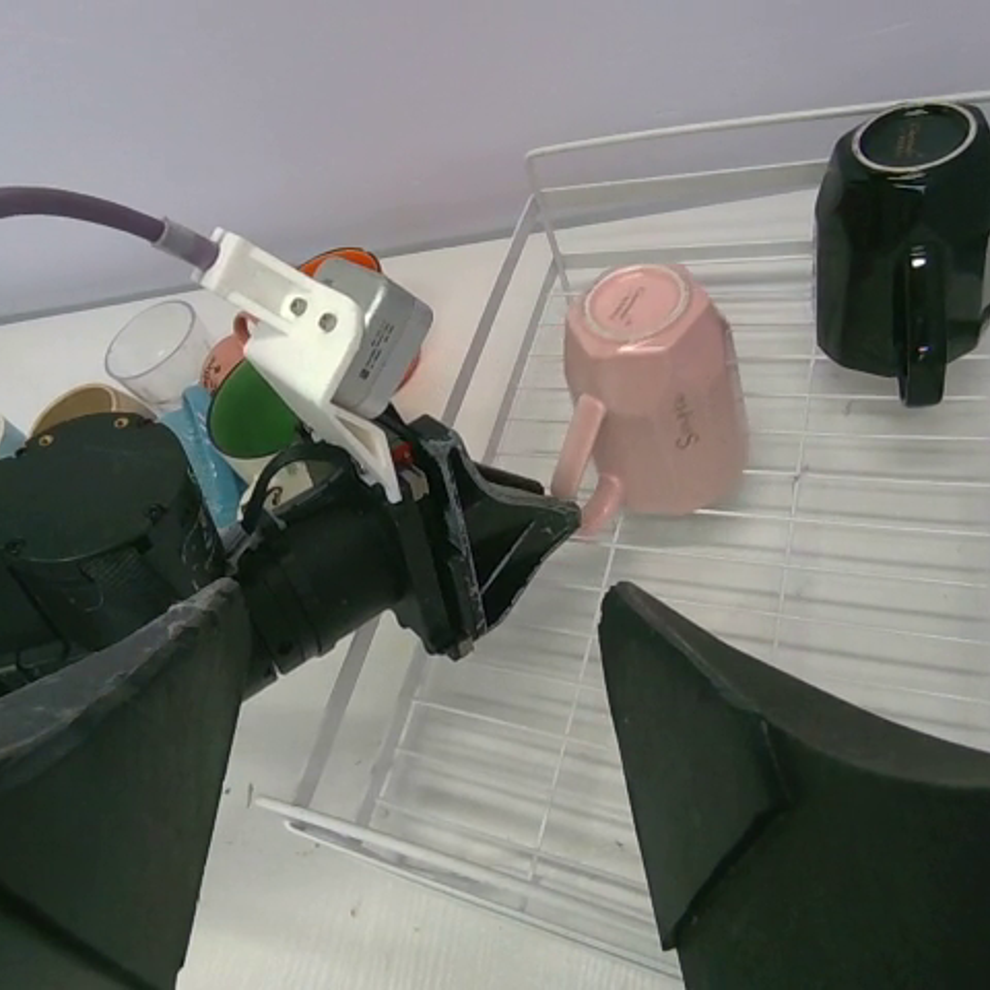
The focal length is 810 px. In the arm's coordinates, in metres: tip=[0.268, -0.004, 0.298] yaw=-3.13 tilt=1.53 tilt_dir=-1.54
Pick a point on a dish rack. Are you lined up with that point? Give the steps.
Dish rack: at (871, 562)
Going straight down, the gripper lands at: (663, 891)
Gap right in the picture ≈ 0.130 m
Gap up in the picture ≈ 0.146 m
Picture right, in the arm's axes = (cos(yaw), sin(yaw)) = (cos(-3.13), sin(-3.13)) = (-1.000, -0.012)
Picture up, in the arm's axes = (-sin(yaw), cos(yaw)) = (0.012, -1.000)
Move = gap right × picture right + gap up × picture up = 0.130 × (-1.000, -0.012) + 0.146 × (0.012, -1.000) = (-0.128, -0.148) m
New position = tip + move = (0.268, -0.004) + (-0.128, -0.148) = (0.140, -0.152) m
Length of the move = √((-0.128)² + (-0.148)²) = 0.196 m
Lined up (within 0.02 m)? 0.196 ≥ 0.02, so no
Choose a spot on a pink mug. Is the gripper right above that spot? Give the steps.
Pink mug: at (650, 351)
Going straight down, the gripper lands at: (663, 891)
Gap right in the picture ≈ 0.048 m
Gap up in the picture ≈ 0.182 m
Picture right, in the arm's axes = (cos(yaw), sin(yaw)) = (cos(-3.13), sin(-3.13)) = (-1.000, -0.012)
Picture up, in the arm's axes = (-sin(yaw), cos(yaw)) = (0.012, -1.000)
Move = gap right × picture right + gap up × picture up = 0.048 × (-1.000, -0.012) + 0.182 × (0.012, -1.000) = (-0.046, -0.183) m
New position = tip + move = (0.268, -0.004) + (-0.046, -0.183) = (0.222, -0.187) m
Length of the move = √((-0.046)² + (-0.183)²) = 0.189 m
Lined up (within 0.02 m)? 0.189 ≥ 0.02, so no
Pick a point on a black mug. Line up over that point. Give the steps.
Black mug: at (912, 194)
Going straight down, the gripper lands at: (663, 891)
Gap right in the picture ≈ 0.167 m
Gap up in the picture ≈ 0.232 m
Picture right, in the arm's axes = (cos(yaw), sin(yaw)) = (cos(-3.13), sin(-3.13)) = (-1.000, -0.012)
Picture up, in the arm's axes = (-sin(yaw), cos(yaw)) = (0.012, -1.000)
Move = gap right × picture right + gap up × picture up = 0.167 × (-1.000, -0.012) + 0.232 × (0.012, -1.000) = (-0.164, -0.234) m
New position = tip + move = (0.268, -0.004) + (-0.164, -0.234) = (0.104, -0.238) m
Length of the move = √((-0.164)² + (-0.234)²) = 0.286 m
Lined up to begin with (within 0.02 m)? 0.286 ≥ 0.02, so no
